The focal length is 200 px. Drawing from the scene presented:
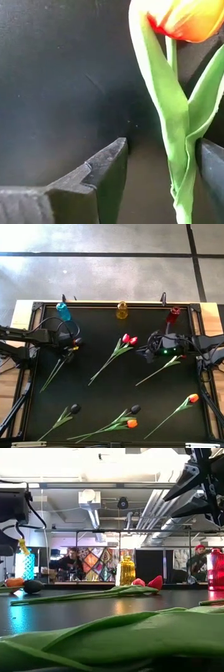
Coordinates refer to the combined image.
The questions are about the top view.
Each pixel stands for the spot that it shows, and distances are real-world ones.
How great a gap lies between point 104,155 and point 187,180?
0.146 feet

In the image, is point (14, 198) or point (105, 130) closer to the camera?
point (14, 198)

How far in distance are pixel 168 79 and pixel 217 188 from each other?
1.95 inches

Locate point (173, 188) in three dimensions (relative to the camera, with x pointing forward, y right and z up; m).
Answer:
(0.097, 0.031, -0.038)

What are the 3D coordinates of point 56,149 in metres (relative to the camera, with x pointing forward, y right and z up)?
(0.109, -0.028, -0.019)

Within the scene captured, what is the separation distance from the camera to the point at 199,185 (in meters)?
0.099

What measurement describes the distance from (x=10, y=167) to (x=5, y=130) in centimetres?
2.0

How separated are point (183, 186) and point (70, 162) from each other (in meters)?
0.059

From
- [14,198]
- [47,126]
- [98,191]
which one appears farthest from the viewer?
[47,126]

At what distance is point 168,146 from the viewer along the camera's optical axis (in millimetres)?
90

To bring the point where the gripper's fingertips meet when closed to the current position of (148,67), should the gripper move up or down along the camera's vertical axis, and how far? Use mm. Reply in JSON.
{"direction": "up", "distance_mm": 38}

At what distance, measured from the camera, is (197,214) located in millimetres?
104

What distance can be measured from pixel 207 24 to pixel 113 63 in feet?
0.138

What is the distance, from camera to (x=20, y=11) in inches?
3.75

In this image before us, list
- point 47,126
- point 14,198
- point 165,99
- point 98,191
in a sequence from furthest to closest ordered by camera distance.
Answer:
1. point 47,126
2. point 165,99
3. point 98,191
4. point 14,198

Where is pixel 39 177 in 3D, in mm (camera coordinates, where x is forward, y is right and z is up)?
(115, -38, -35)

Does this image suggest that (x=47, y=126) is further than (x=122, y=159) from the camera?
Yes

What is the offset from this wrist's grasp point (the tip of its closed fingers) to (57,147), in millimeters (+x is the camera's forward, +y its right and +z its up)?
(2, -56, 2)

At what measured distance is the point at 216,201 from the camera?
3.05 inches

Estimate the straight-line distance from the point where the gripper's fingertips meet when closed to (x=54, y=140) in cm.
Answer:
5.8

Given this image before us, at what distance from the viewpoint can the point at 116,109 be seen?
0.096m

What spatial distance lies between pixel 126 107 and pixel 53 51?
0.136ft

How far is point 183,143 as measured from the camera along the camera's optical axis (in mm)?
90

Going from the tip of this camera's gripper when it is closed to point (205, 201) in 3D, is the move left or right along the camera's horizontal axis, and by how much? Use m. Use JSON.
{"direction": "right", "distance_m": 0.021}

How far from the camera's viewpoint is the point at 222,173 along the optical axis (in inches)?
2.83

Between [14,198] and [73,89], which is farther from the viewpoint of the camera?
[73,89]

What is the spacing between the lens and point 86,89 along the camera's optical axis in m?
0.098
